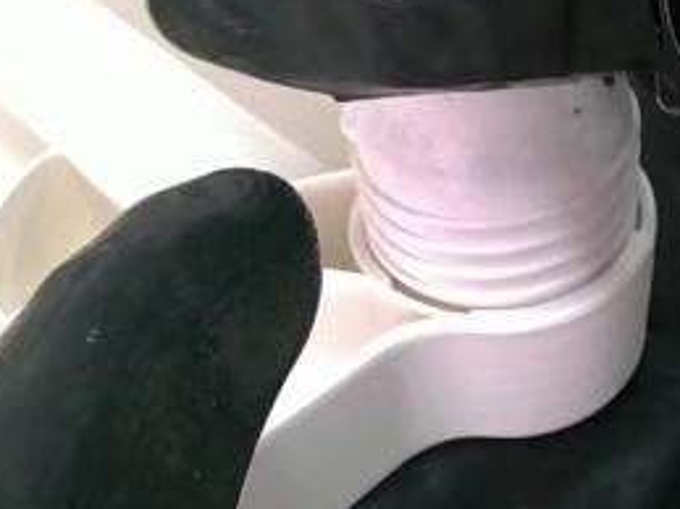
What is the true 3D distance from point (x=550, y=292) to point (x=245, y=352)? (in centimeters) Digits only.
10.1
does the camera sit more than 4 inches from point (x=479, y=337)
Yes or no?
Yes
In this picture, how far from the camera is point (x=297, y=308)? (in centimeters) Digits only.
10.0
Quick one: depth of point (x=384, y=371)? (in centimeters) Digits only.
18.1
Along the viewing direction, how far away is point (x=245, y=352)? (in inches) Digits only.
3.5
